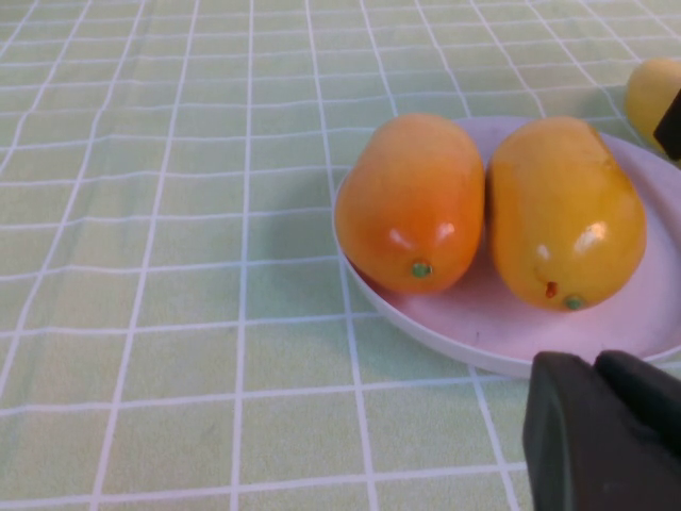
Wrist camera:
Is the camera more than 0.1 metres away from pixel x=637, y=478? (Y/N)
N
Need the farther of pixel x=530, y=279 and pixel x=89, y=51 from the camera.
pixel x=89, y=51
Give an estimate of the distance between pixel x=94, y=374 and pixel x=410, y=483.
~0.138 metres
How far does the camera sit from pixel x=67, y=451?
~0.244 metres
